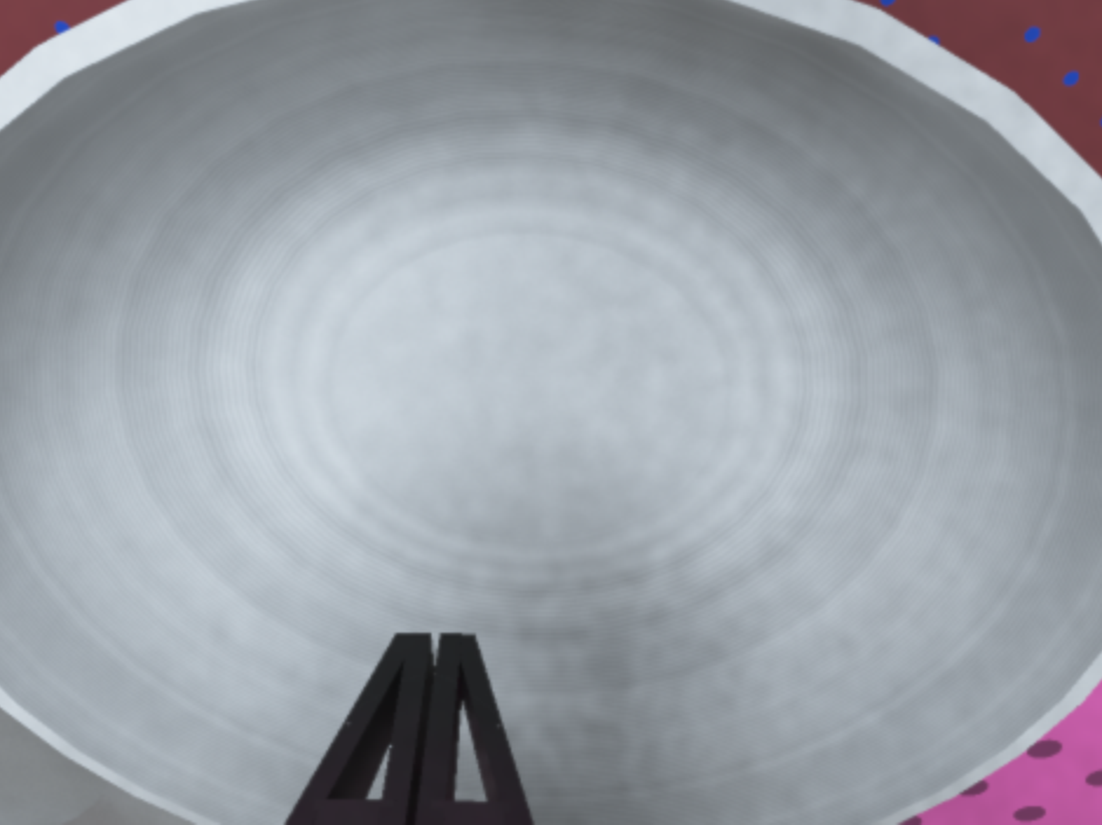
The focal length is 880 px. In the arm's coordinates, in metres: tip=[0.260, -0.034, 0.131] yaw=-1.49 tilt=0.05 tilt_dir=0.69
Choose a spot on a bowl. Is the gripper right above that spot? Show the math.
Bowl: pixel (538, 383)
Where the gripper would land: (480, 363)
Offset right in the picture ≈ 0.010 m
Offset up in the picture ≈ -0.004 m
Picture right, in the arm's axes = (cos(yaw), sin(yaw)) = (cos(-1.49), sin(-1.49)) = (0.081, -0.997)
Picture up, in the arm's axes = (-sin(yaw), cos(yaw)) = (0.997, 0.081)
Move = offset right · picture right + offset up · picture up = 0.010 · (0.081, -0.997) + (-0.004) · (0.997, 0.081) = (-0.003, -0.010) m
New position = tip + move = (0.260, -0.034) + (-0.003, -0.010) = (0.257, -0.044) m
Distance to move = √((-0.003)² + (-0.010)²) = 0.010 m
Lined up (within 0.02 m)? 0.010 < 0.02, so yes
